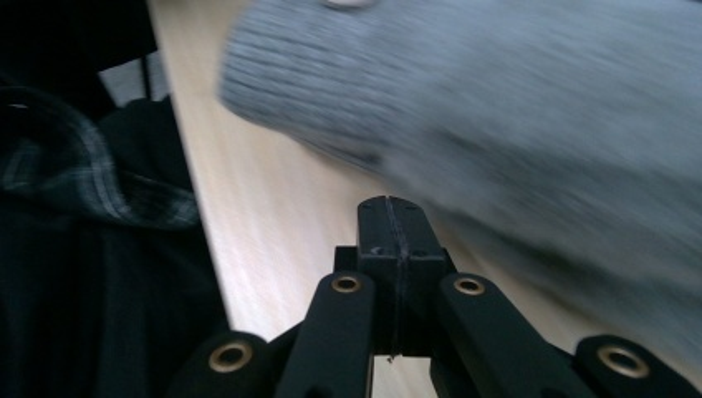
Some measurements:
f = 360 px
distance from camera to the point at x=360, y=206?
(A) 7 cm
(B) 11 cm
(B) 11 cm
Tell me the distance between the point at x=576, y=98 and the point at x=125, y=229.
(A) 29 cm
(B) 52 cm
(A) 29 cm
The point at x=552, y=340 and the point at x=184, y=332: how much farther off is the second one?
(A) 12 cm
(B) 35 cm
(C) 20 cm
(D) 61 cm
(A) 12 cm
